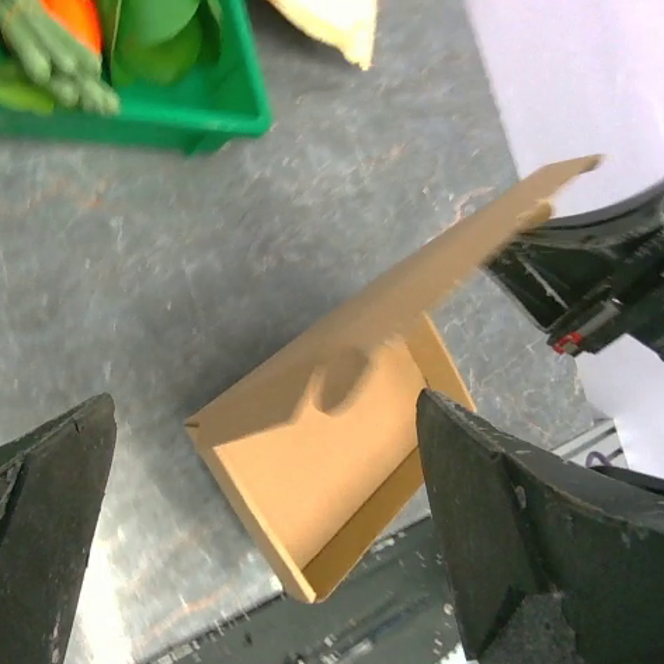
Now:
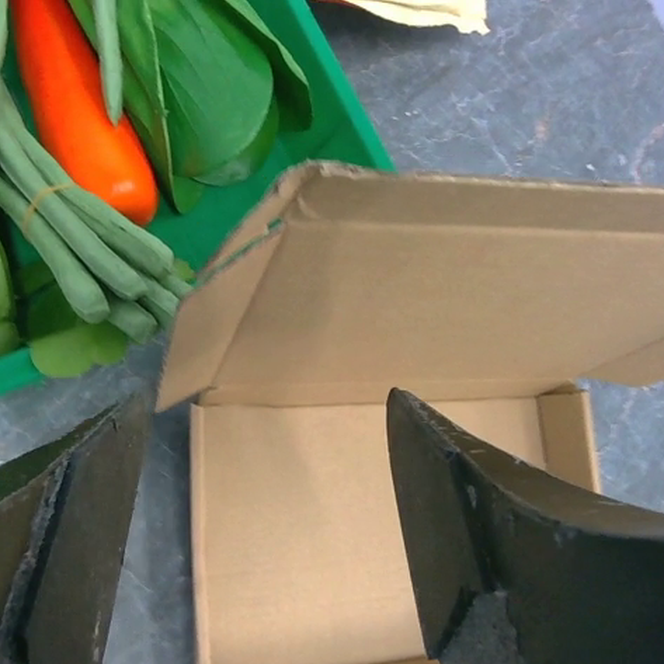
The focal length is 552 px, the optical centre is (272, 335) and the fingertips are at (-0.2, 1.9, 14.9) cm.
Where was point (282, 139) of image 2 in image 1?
[199, 67]
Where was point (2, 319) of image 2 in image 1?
out of view
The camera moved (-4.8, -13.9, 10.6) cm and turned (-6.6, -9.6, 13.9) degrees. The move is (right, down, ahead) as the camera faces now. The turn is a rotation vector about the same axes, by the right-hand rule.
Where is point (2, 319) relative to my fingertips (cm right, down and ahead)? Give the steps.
In image 1: out of view, so can't triangulate
Depth: about 21.3 cm
Right of the camera = (x - centre x) * depth / focal length = (2 - 272) * 21.3 / 552 = -10.4 cm
Down from the camera = (y - centre y) * depth / focal length = (319 - 335) * 21.3 / 552 = -0.6 cm
Offset = (right, down, depth) - fingertips = (-10.4, -0.6, 21.3) - (-0.2, 1.9, 14.9) = (-10.2, -2.5, 6.4) cm
Between the fingers? no
